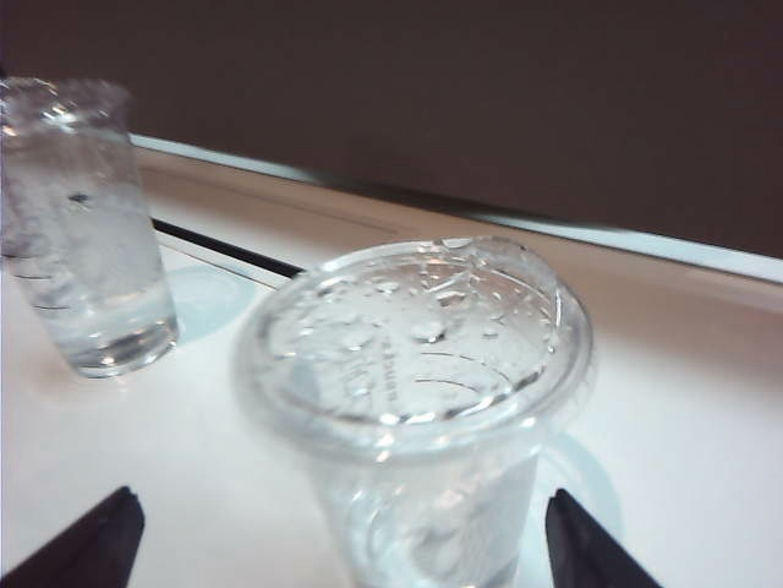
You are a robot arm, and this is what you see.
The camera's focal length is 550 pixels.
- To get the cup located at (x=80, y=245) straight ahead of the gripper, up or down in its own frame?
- Down
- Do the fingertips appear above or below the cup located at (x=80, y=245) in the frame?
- Below
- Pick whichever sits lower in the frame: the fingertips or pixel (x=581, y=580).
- Pixel (x=581, y=580)
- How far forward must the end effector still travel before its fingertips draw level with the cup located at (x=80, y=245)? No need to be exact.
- 7in
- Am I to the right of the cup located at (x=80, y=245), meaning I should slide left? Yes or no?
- Yes
